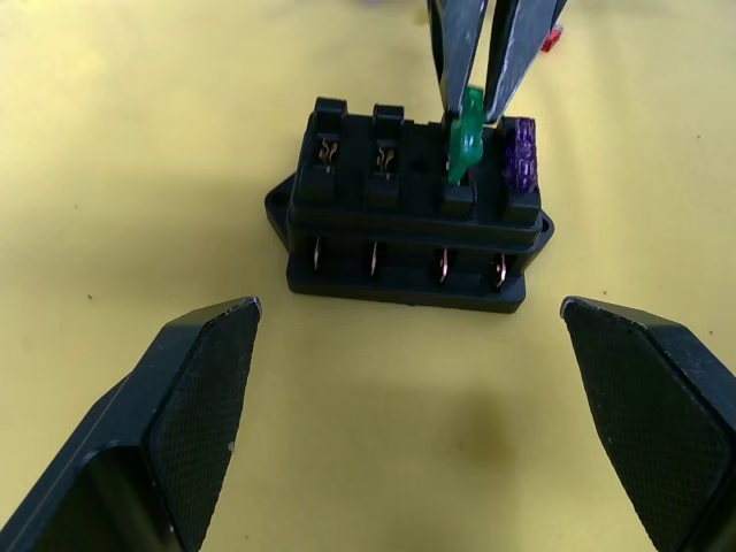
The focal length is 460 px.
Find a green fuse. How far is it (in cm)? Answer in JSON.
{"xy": [465, 140], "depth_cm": 9.9}
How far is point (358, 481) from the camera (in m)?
0.099
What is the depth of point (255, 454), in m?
0.100
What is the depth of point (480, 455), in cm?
10.2
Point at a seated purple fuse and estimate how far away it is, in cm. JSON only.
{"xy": [521, 154], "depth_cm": 10.4}
